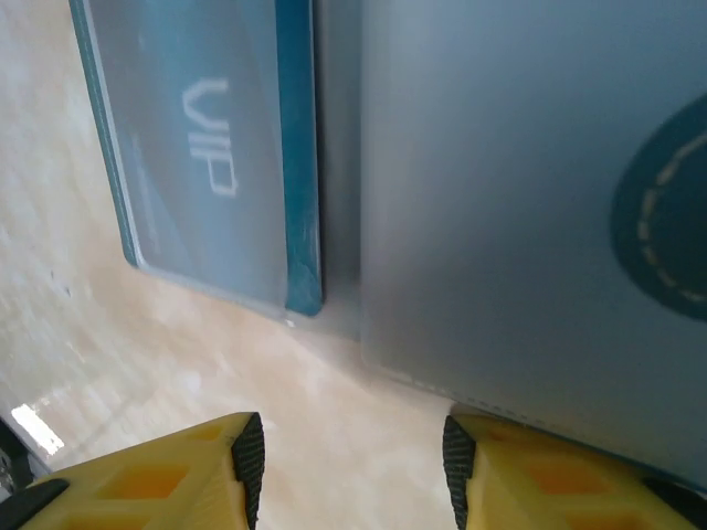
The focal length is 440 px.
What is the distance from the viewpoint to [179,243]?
0.332ft

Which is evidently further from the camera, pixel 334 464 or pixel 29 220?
pixel 29 220

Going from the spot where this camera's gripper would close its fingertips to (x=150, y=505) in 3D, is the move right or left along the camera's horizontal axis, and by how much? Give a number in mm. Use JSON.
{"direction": "left", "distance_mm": 28}

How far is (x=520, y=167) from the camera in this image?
0.06m

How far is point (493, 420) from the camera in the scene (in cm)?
8.3

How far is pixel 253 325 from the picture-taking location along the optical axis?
0.376 feet

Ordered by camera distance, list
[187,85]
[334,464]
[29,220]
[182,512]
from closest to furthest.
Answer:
[182,512], [187,85], [334,464], [29,220]

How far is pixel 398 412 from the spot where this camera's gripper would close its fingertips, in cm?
1.1

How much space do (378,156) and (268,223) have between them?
25 mm

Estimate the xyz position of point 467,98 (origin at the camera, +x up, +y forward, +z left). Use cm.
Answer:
(2.5, 6.3, -1.7)

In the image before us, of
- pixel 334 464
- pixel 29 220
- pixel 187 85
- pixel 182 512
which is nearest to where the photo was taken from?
pixel 182 512

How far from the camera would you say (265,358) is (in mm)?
117

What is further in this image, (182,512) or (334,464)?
(334,464)

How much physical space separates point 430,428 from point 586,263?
0.05m

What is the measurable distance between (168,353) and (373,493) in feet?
0.26

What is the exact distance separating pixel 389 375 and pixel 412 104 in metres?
0.06

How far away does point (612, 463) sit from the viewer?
67 mm

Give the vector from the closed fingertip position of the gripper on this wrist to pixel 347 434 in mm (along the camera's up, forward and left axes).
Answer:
(-7, 17, 2)

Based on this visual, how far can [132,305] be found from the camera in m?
0.15

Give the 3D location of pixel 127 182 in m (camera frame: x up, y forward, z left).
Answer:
(0.021, 0.104, 0.055)

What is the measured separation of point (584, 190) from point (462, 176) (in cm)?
1.8

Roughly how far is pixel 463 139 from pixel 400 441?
70mm

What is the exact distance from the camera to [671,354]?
0.06m

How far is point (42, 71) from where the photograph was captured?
4.92 inches

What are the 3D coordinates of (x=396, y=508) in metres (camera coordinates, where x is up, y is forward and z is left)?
(-0.061, 0.111, -0.011)

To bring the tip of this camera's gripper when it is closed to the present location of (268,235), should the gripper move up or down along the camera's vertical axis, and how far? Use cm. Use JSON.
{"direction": "up", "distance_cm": 4.2}

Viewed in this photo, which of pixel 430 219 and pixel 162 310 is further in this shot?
pixel 162 310
